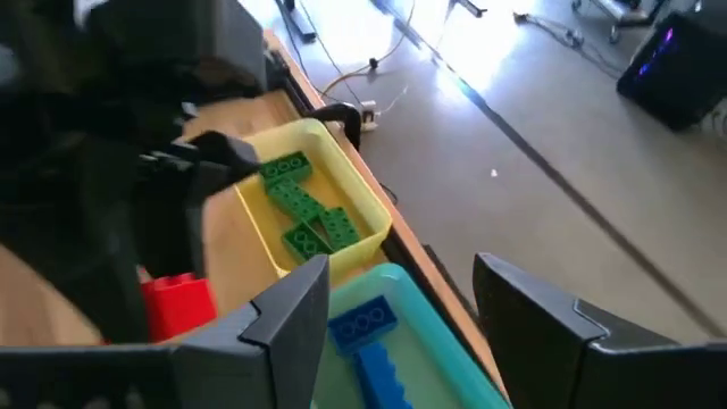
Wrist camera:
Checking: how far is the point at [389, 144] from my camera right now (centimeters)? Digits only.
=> 181.6
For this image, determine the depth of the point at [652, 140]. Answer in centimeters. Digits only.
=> 209.4
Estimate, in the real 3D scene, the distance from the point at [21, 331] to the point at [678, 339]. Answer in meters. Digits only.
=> 1.821
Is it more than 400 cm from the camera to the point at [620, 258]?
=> no
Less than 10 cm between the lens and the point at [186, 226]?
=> no
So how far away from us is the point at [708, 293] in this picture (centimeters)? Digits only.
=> 149.2
